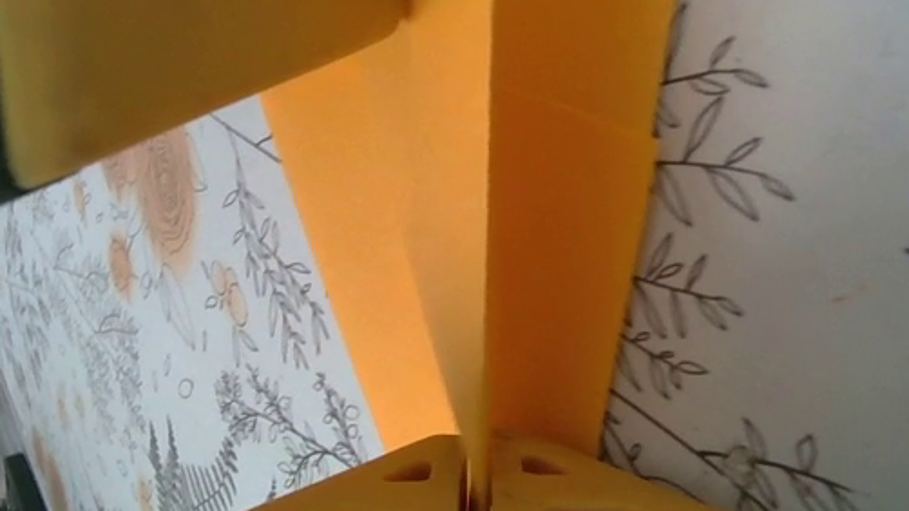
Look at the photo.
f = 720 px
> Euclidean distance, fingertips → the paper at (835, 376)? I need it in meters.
Roughly 0.05 m.
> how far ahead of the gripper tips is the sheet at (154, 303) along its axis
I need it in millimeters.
103 mm.
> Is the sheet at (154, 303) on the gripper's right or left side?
Left, judging by the image.
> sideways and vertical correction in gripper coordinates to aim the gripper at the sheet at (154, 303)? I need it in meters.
Shift 0.09 m to the left and 0.04 m down.
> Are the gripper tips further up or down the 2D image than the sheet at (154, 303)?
The gripper tips are further down in the 2D image.
